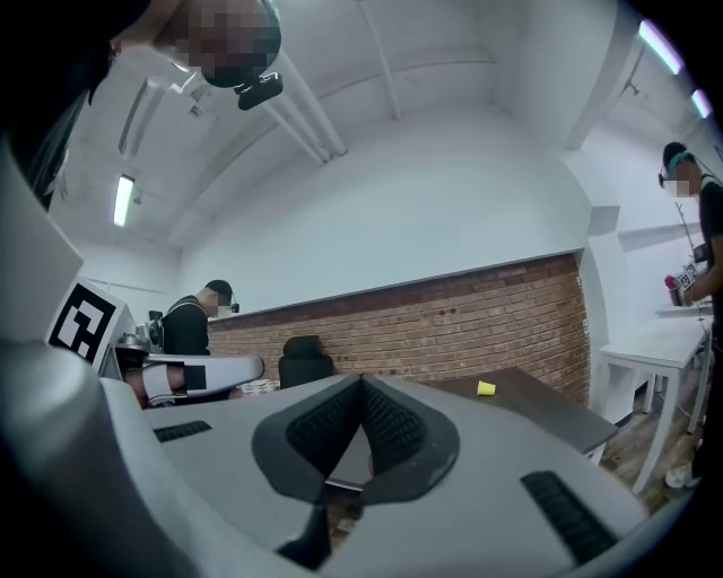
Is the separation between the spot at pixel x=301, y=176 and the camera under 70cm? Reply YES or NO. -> NO
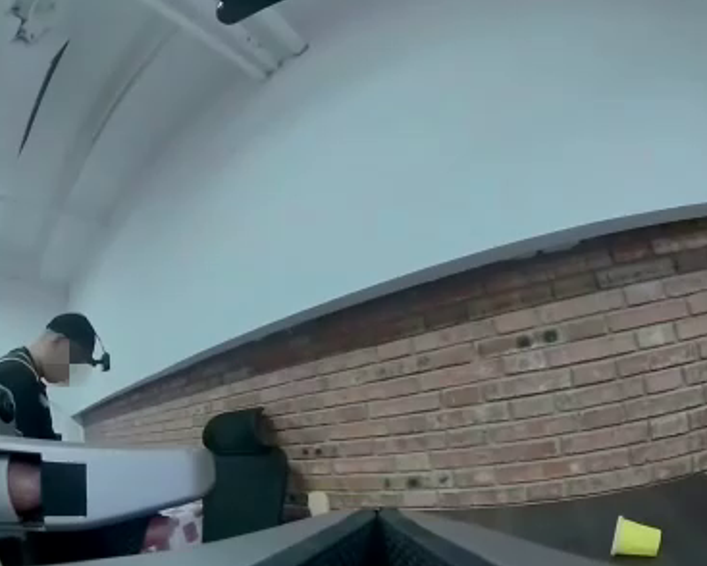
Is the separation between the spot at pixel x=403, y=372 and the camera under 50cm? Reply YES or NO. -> NO
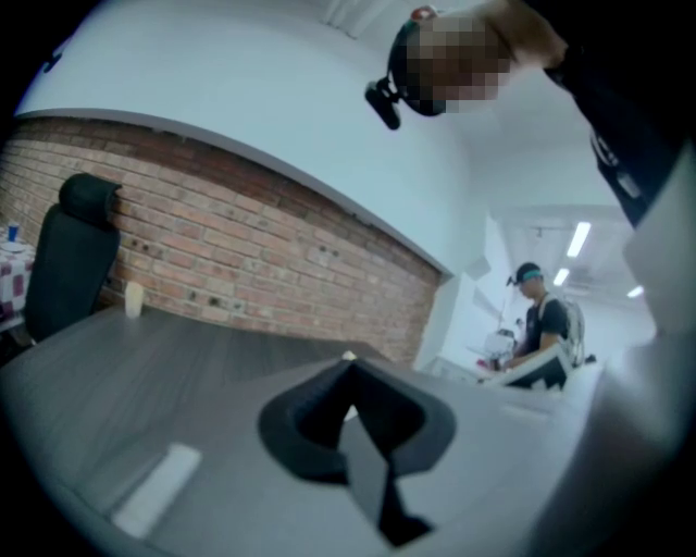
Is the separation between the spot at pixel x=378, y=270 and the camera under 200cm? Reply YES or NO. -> YES
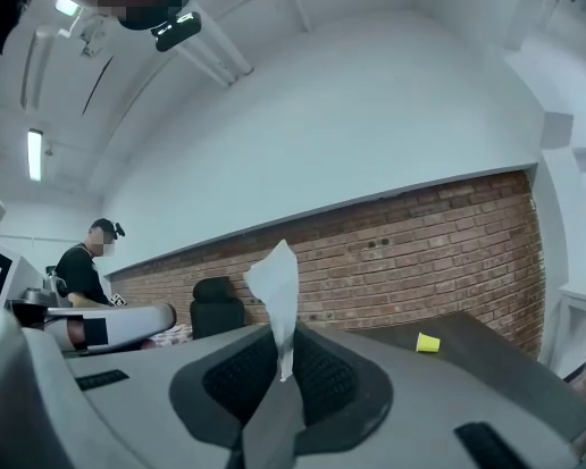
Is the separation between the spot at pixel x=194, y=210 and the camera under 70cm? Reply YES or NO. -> NO
